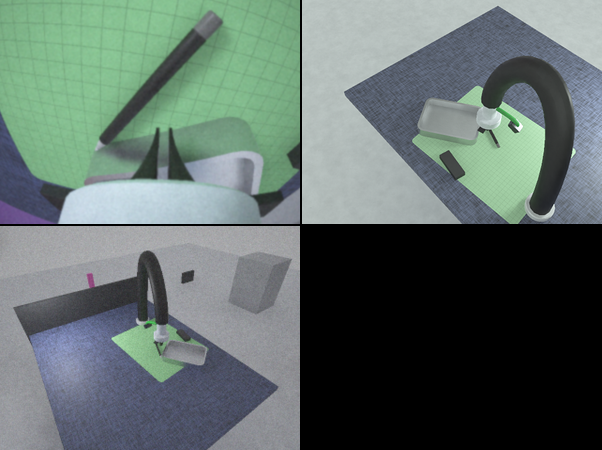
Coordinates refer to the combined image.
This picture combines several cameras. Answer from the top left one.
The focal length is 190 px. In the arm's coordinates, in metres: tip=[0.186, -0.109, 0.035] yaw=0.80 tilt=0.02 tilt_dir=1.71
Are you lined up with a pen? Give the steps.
Pen: pixel (162, 75)
Where the gripper would land: (164, 104)
Error right in the picture: about -0.001 m
Error up in the picture: about 0.030 m
Picture right, in the arm's axes = (cos(yaw), sin(yaw)) = (cos(0.80), sin(0.80)) = (0.697, 0.717)
Picture up, in the arm's axes = (-sin(yaw), cos(yaw)) = (-0.717, 0.697)
Move = error right * picture right + error up * picture up = -0.001 * (0.697, 0.717) + 0.030 * (-0.717, 0.697) = (-0.022, 0.020) m
Goal = tip + move = (0.186, -0.109) + (-0.022, 0.020) = (0.164, -0.089) m
Distance to move = sqrt((-0.022)^2 + 0.020^2) = 0.030 m
Lined up (within 0.02 m)? 0.030 >= 0.02, so no
